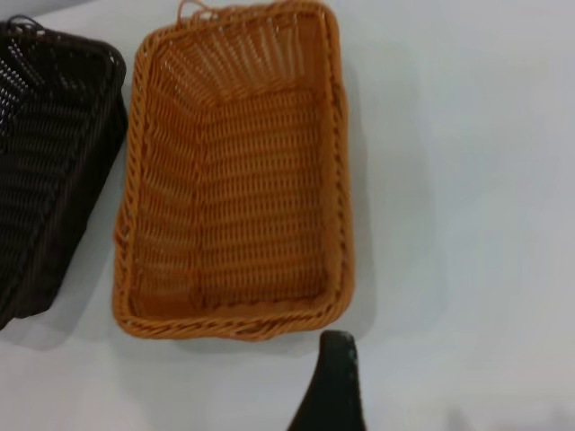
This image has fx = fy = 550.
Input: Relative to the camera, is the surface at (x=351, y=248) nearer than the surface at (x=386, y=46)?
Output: yes
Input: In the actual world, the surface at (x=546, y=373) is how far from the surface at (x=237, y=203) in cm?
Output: 29.6 cm
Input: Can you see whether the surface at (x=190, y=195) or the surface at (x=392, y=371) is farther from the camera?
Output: the surface at (x=190, y=195)
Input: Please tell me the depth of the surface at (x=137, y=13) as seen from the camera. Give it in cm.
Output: 66.3 cm
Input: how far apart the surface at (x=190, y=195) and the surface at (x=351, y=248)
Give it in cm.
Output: 19.8 cm
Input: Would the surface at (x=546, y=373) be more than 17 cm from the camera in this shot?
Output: yes
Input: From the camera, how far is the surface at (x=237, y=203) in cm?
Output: 52.2 cm
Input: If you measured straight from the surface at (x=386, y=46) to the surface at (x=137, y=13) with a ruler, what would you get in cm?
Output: 30.7 cm
